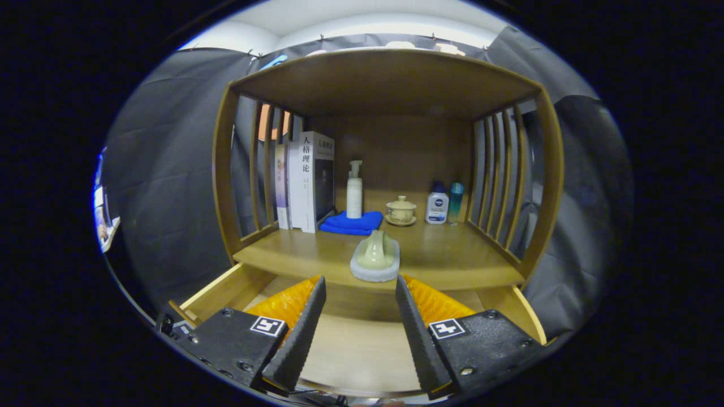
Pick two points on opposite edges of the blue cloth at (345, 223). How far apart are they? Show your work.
Real span ≈ 14.2 cm
Edge pixels: (323, 223), (380, 223)
Span in the image = 380 − 323 = 57 px
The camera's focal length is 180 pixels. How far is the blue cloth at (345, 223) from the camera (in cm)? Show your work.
Distance = focal length × real span ÷ span in the image = 180 × 14.2 ÷ 57 = 44.8 cm
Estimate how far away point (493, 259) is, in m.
0.272
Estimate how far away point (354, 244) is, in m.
0.366
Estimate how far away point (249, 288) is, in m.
0.275
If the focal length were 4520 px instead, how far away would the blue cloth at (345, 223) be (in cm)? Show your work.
Distance = focal length × real span ÷ span in the image = 4520 × 14.2 ÷ 57 = 1126.0 cm
